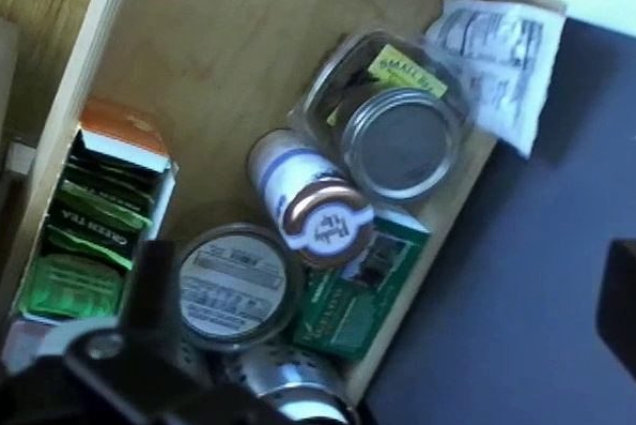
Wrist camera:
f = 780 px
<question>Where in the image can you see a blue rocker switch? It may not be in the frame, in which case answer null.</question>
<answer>null</answer>
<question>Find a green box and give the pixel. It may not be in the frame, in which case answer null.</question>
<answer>(x=356, y=298)</answer>
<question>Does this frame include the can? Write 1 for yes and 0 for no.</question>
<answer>1</answer>
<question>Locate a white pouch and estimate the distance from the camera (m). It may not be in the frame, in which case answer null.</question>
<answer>(x=506, y=63), 0.61 meters</answer>
